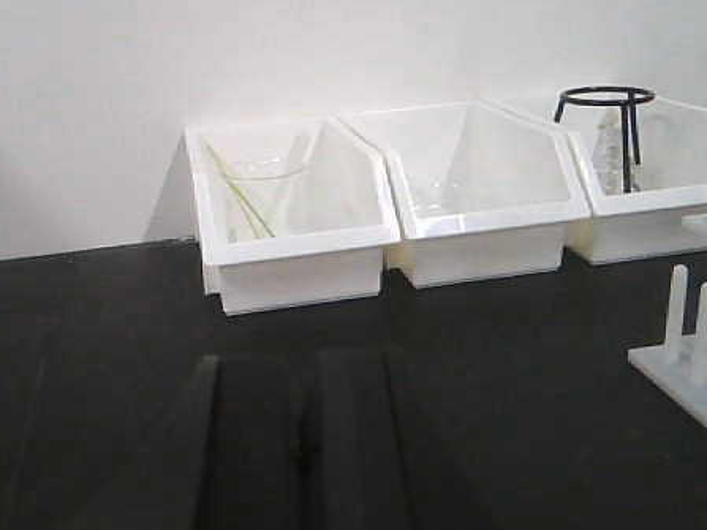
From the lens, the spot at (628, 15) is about eighty-five centimetres away.
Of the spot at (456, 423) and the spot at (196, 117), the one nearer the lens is the spot at (456, 423).
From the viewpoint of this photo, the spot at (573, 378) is fifty-two centimetres away.
